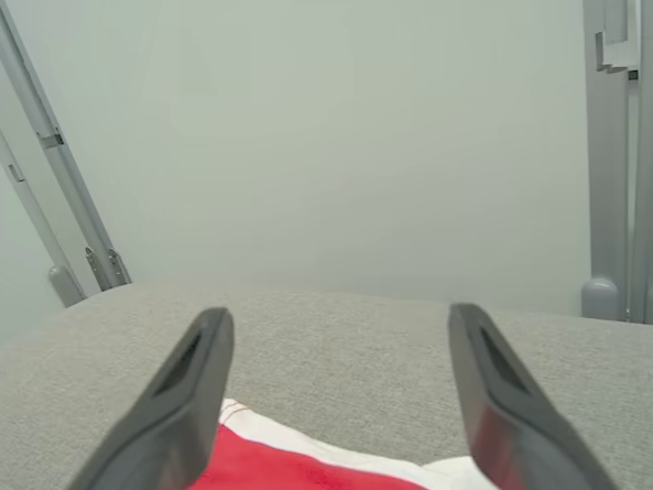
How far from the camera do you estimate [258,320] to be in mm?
456

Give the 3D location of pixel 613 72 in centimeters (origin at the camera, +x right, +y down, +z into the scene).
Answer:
(27.5, -16.5, 52.6)

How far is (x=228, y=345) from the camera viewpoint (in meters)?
0.103

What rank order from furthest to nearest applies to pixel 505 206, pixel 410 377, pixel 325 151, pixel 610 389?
pixel 325 151
pixel 505 206
pixel 410 377
pixel 610 389

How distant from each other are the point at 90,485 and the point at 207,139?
2.776 ft

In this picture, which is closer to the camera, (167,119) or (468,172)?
(468,172)

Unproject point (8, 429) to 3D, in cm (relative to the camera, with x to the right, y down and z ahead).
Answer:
(-23.2, 13.5, 38.2)

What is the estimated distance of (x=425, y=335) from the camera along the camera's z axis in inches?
15.16

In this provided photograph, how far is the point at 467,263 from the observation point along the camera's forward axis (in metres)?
0.703

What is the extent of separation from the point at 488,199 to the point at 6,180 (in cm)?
92.0

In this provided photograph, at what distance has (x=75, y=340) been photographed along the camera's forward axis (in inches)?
19.77

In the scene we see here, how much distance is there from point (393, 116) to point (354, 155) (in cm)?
8.2

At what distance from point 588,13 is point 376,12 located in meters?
0.227

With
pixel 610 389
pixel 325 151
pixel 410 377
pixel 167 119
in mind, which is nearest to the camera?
pixel 610 389

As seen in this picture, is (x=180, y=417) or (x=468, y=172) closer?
(x=180, y=417)

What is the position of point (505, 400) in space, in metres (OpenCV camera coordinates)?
(0.028, 0.024, 0.083)

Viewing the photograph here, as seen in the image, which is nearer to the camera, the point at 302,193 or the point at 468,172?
the point at 468,172

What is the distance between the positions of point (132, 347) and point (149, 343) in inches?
0.57

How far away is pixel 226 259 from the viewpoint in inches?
38.60

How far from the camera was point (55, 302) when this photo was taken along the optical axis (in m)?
1.145

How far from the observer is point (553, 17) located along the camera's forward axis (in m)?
0.535

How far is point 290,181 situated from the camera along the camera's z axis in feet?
2.668

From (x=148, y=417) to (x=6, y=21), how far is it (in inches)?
47.53
